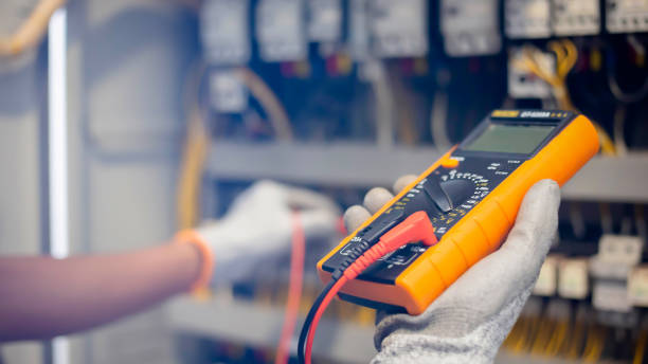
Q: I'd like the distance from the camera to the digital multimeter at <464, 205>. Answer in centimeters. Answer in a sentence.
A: From the viewpoint of this photo, the digital multimeter at <464, 205> is 57.9 centimeters away.
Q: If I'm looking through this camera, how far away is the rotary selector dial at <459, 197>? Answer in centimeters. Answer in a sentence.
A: Seen from the camera, the rotary selector dial at <459, 197> lies at a depth of 58.6 centimeters.
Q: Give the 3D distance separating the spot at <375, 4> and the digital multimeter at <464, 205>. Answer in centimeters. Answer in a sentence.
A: A straight line from the spot at <375, 4> to the digital multimeter at <464, 205> would be 33.2 centimeters long.
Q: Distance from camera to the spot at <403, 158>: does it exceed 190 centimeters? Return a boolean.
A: False
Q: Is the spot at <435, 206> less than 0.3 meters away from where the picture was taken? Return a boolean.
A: False
